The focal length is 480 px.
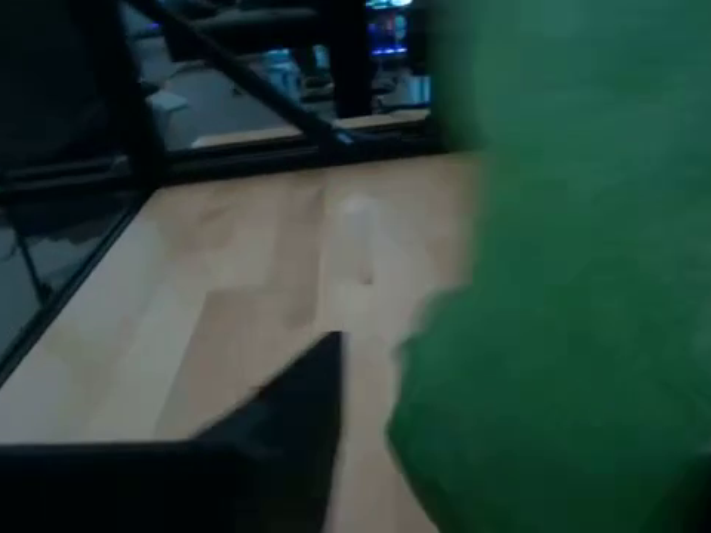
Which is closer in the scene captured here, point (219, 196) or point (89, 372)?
point (89, 372)

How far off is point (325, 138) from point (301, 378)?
0.502 metres

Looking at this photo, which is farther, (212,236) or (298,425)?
(212,236)

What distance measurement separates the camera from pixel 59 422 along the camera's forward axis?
0.278 meters

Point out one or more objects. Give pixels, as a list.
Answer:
- fabric (621, 267)

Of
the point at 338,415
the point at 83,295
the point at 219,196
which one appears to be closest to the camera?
the point at 338,415

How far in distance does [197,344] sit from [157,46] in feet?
1.173

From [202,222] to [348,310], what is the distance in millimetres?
223

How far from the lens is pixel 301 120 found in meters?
0.541

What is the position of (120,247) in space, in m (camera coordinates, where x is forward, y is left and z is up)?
(0.458, 0.224, 0.018)

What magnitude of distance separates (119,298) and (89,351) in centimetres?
6.2

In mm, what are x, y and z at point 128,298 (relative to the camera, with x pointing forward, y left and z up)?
(384, 182, -25)

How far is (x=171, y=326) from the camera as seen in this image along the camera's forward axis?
345mm

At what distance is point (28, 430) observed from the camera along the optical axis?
0.907ft

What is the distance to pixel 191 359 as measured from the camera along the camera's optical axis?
0.313 m

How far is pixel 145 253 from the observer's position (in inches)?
17.49

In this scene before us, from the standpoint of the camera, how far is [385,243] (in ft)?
1.340

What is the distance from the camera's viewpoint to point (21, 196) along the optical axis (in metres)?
0.585
